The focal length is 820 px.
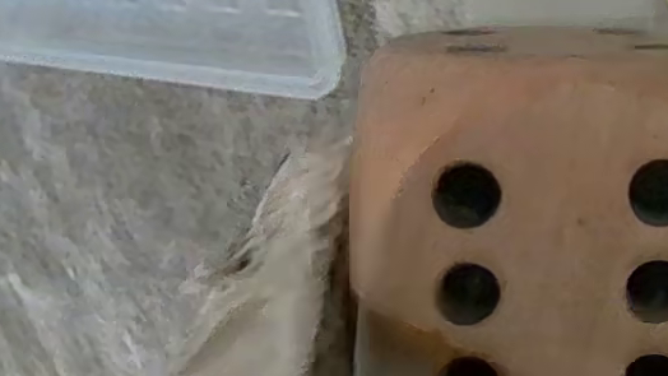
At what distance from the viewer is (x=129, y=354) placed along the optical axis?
1.883ft

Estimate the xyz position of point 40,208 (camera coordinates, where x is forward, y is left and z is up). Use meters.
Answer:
(0.574, 0.189, -0.014)

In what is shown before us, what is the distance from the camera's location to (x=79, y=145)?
1.638ft

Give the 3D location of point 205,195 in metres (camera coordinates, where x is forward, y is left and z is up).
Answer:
(0.428, 0.062, -0.004)

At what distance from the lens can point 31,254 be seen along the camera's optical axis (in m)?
0.62

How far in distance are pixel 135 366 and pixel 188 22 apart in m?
0.28

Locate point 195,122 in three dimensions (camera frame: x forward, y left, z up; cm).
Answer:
(40.8, 6.4, 3.1)

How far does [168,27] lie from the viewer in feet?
1.28

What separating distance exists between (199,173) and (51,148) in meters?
0.15

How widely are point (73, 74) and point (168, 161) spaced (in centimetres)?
7.9

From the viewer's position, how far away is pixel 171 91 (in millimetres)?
411

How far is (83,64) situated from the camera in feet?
1.50

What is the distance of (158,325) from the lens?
52.5 cm

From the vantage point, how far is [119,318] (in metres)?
0.56

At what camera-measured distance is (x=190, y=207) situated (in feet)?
1.45
